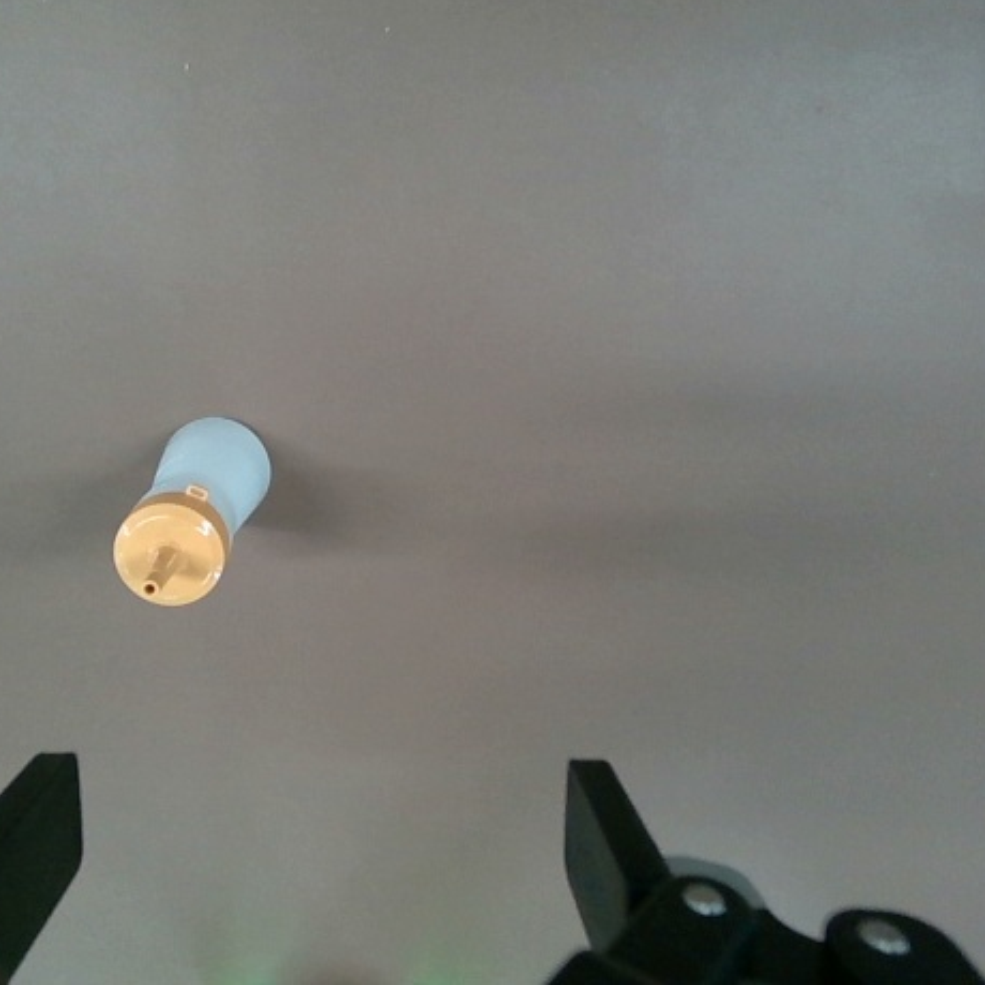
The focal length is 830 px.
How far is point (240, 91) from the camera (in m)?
0.485
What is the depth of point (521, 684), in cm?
60.0
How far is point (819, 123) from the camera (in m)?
0.496
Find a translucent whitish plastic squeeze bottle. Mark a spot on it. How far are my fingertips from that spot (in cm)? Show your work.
Where the fingertips would meet: pixel (330, 776), depth ≈ 16.4 cm
Translucent whitish plastic squeeze bottle: pixel (172, 547), depth ≈ 39.4 cm
Forward = object depth - fingertip depth = 39.4 - 16.4 = 23.0 cm
Right of the fingertips ≈ -9.0 cm
Down from the fingertips ≈ -2.5 cm
Straight-line distance = √(forward² + right² + down²) = √(23.0² + (-9.0)² + (-2.5)²) = 24.8 cm
